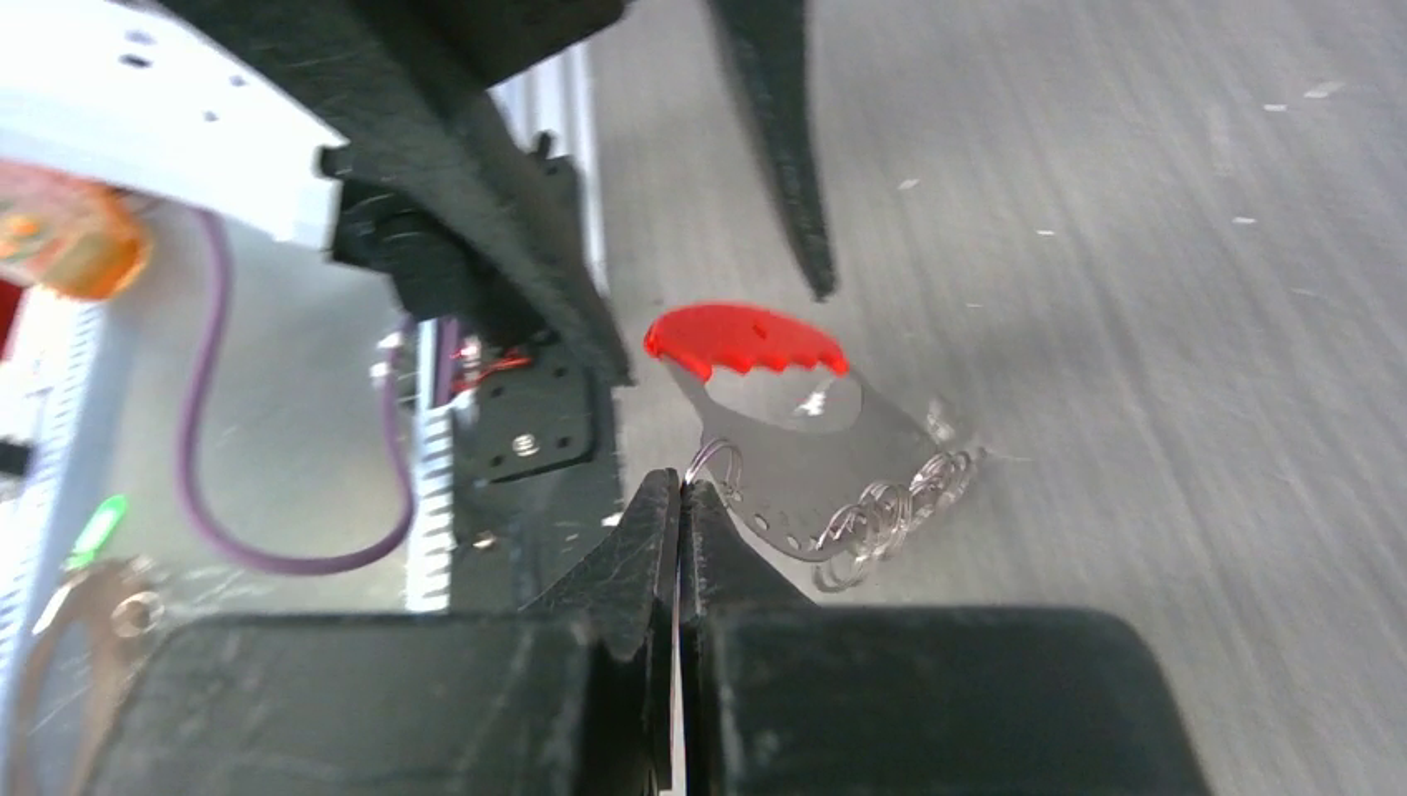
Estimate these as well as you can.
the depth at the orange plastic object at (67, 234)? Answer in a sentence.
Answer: It's about 54.1cm away.
